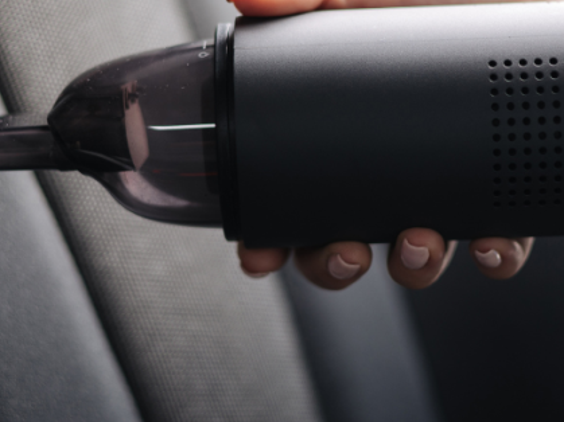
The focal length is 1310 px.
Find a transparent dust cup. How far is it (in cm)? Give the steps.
Position in the image: (147, 132)
Edge pixels: (107, 65), (205, 226)
Apparent size = sqrt((205 - 107)**2 + (226 - 65)**2) = 188 px
True size ~ 5.3 cm
Depth = focal length * true size / apparent size = 1310 * 5.3 / 188 = 36.9 cm
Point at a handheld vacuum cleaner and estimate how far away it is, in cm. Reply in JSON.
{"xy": [426, 124], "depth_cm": 34.2}
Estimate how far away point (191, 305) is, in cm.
43.6
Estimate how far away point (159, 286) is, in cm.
43.0
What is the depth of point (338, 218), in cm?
34.8
